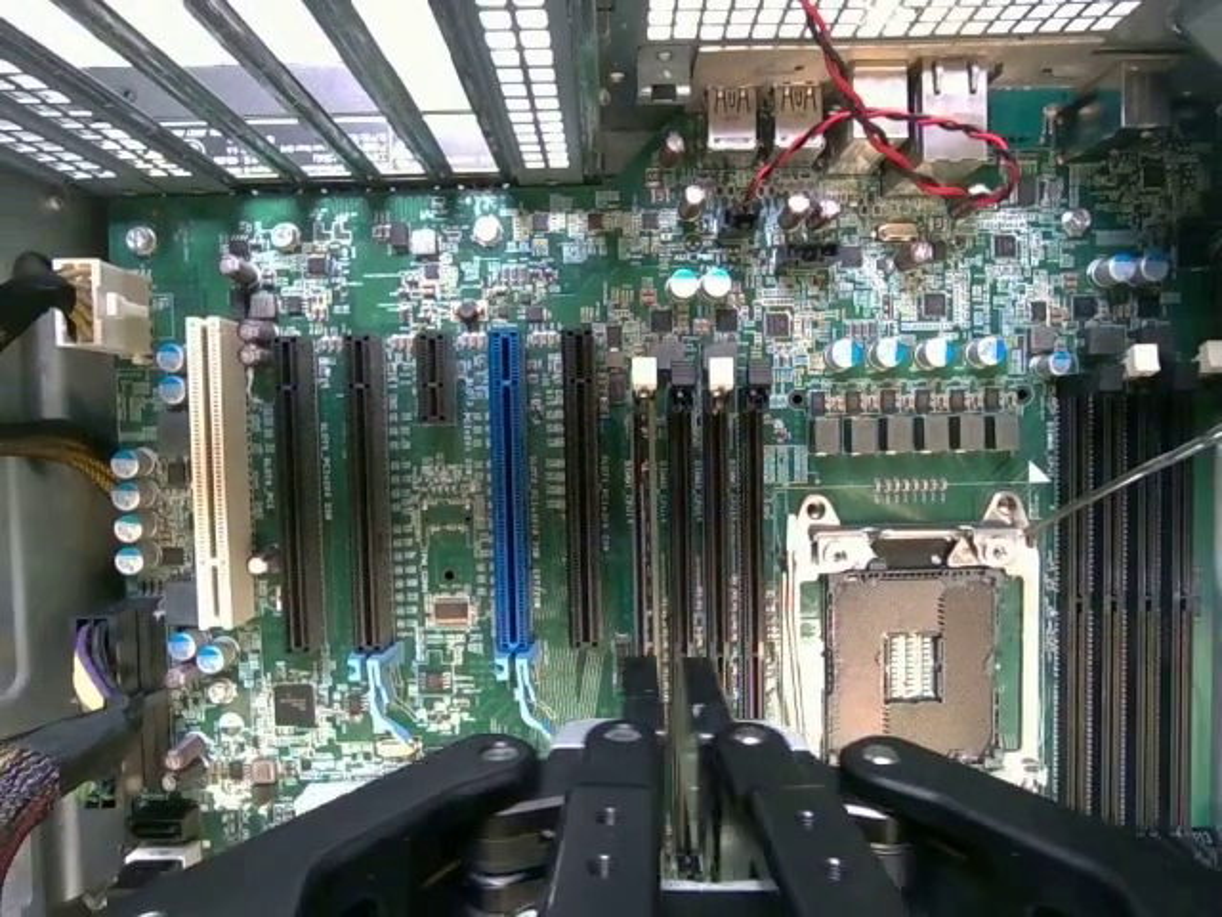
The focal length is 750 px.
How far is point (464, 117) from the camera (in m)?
0.173
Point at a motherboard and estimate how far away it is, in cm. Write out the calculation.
Pixel: (472, 447)
Edges: (120, 482), (1143, 456)
Size in the image = √((1143 - 120)² + (482 - 456)²) = 1023 px
Actual size ≈ 29.4 cm
Distance from the camera = focal length · actual size / size in the image = 750 · 29.4 / 1023 = 21.6 cm
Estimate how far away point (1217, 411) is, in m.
0.216
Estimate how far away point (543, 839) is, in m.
0.100
